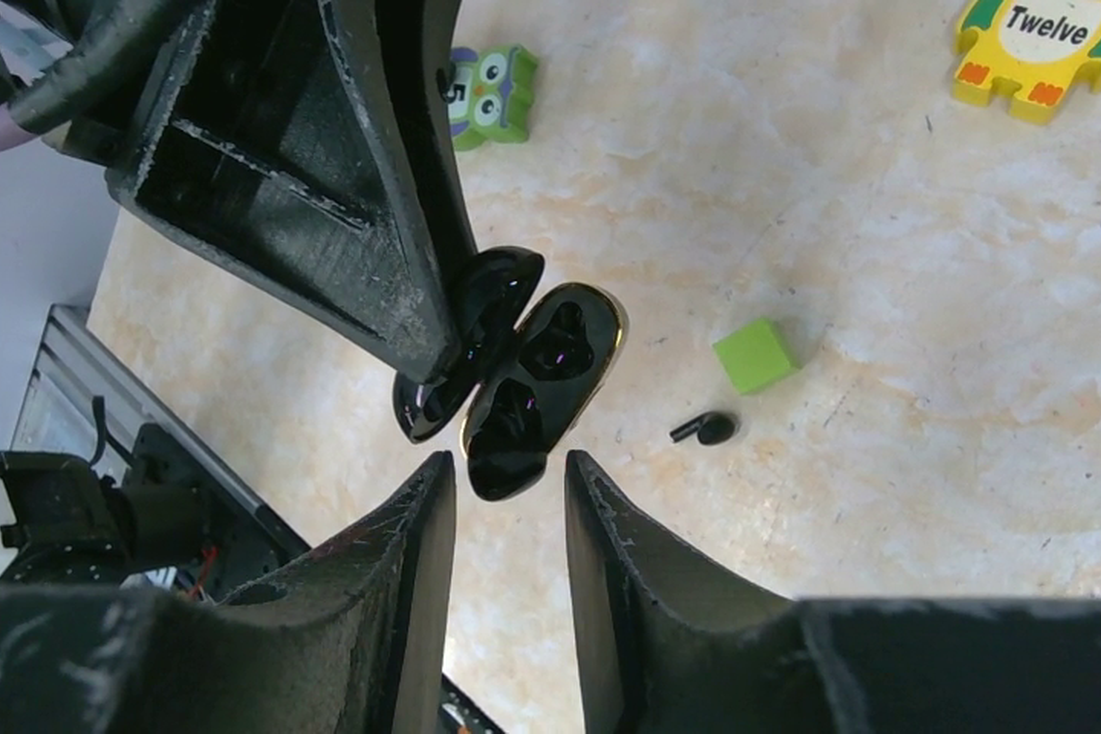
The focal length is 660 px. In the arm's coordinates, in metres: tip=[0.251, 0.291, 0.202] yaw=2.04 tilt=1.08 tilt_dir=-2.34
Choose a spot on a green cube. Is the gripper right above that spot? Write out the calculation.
Green cube: at (754, 355)
Spot straight below the gripper: (536, 461)
Offset right in the image ≈ 0.020 m
Offset up in the image ≈ 0.042 m
Image right, in the arm's axes = (cos(yaw), sin(yaw)) = (cos(2.04), sin(2.04)) = (-0.452, 0.892)
Image up, in the arm's axes = (-sin(yaw), cos(yaw)) = (-0.892, -0.452)
Move = offset right × image right + offset up × image up = 0.020 × (-0.452, 0.892) + 0.042 × (-0.892, -0.452) = (-0.047, -0.001) m
New position = tip + move = (0.251, 0.291) + (-0.047, -0.001) = (0.204, 0.290) m
Length of the move = √((-0.047)² + (-0.001)²) = 0.047 m
Lined up (within 0.02 m)? 0.047 ≥ 0.02, so no
